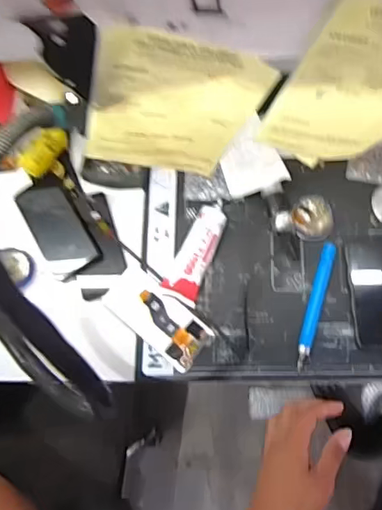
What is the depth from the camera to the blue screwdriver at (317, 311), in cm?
67.3
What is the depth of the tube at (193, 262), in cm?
68.5
